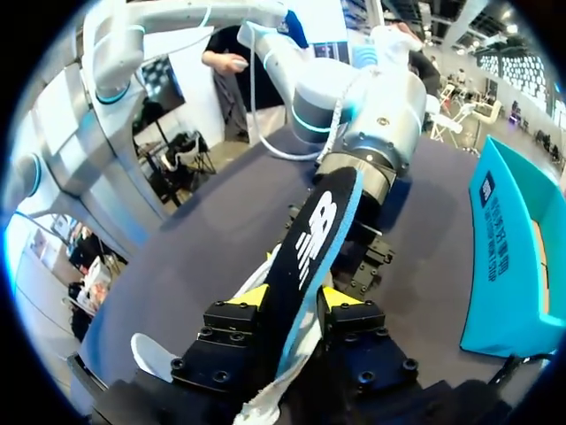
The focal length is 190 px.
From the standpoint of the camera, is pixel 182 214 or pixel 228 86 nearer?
pixel 182 214

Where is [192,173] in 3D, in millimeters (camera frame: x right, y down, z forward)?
(-1382, -585, 2174)

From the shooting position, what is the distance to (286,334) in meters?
0.085

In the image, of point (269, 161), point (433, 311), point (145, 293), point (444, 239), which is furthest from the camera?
point (269, 161)

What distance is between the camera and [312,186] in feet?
1.239

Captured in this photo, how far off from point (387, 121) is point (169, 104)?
271.0 centimetres

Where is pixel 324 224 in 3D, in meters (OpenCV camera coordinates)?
(0.016, 0.004, 0.106)

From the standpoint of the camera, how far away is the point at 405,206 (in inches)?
11.77

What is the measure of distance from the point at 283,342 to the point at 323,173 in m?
0.133

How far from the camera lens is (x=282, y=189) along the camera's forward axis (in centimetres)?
38.9

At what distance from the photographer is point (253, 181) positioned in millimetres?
431

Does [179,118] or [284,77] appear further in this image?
[179,118]

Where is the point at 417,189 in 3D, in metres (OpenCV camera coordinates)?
(0.251, -0.057, 0.321)

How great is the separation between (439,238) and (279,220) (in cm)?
28.4

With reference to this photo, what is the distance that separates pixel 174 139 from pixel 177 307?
2.124 metres

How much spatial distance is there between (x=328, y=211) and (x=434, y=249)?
24.0cm

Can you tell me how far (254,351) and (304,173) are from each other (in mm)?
390

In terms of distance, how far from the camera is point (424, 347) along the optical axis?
0.145 m

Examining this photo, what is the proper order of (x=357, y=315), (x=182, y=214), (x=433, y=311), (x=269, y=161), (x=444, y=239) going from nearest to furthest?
(x=357, y=315), (x=433, y=311), (x=444, y=239), (x=182, y=214), (x=269, y=161)

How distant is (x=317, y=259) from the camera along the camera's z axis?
9.6 centimetres

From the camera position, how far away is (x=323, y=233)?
102 mm

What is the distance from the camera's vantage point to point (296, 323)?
0.087 meters

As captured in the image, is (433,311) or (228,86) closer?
(433,311)
